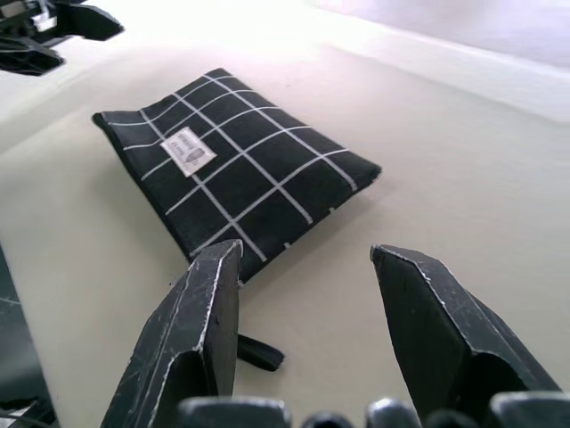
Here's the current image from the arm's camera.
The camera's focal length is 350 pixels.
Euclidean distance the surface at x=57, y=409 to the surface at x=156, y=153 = 170 millimeters.
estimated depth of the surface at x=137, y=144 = 276 millimeters.
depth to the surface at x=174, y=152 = 258 millimeters.
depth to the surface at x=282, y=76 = 315 millimeters.
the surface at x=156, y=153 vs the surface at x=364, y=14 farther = The surface at x=364, y=14.
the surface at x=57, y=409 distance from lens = 183 millimeters.
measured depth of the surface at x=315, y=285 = 187 millimeters.
